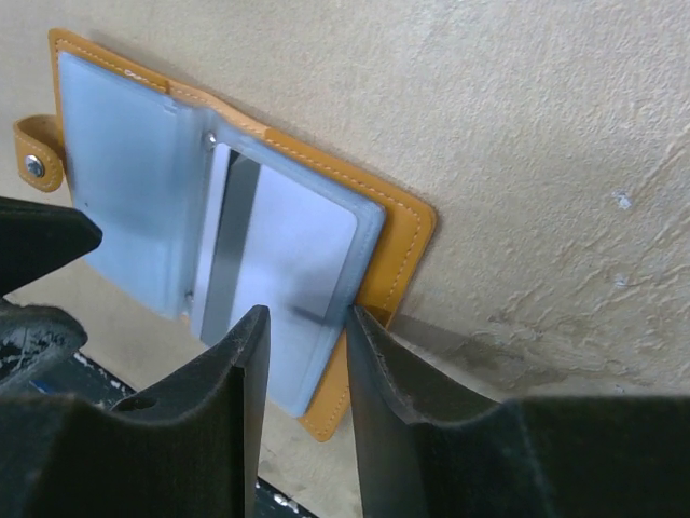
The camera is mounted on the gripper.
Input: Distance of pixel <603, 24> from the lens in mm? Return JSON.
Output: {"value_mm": 95}
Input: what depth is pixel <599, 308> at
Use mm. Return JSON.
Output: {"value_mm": 115}
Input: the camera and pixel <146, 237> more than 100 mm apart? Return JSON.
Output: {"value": true}
